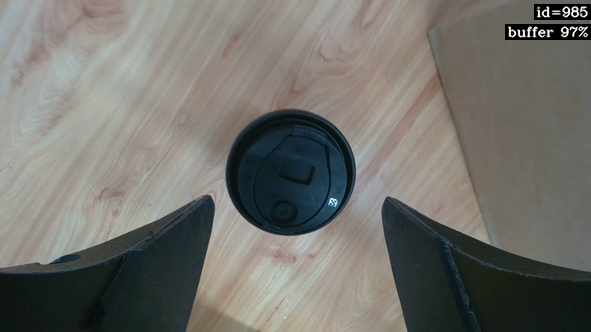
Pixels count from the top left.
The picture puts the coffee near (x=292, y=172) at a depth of nineteen centimetres.
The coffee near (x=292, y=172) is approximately nine centimetres in width.
